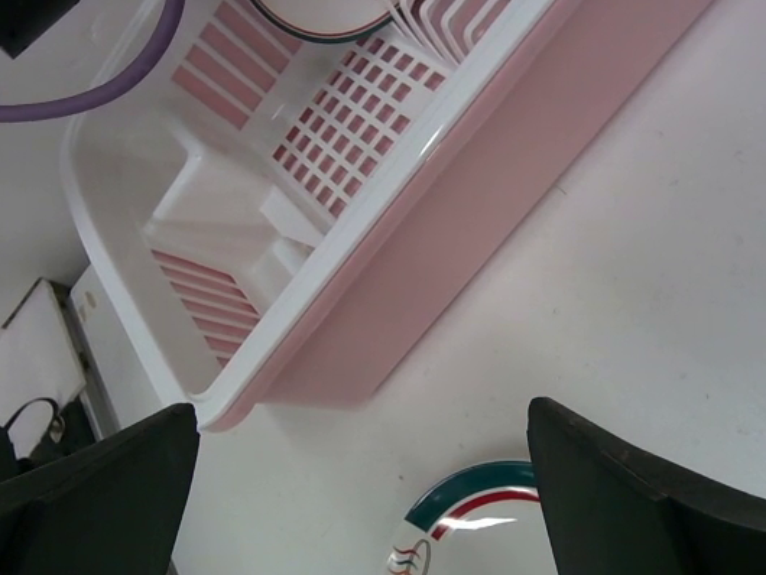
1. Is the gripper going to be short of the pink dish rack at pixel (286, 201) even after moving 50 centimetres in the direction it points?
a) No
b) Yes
a
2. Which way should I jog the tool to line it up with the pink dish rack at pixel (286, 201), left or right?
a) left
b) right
a
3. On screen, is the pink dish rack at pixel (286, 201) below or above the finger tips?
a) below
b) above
b
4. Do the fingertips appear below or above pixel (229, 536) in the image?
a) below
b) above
b
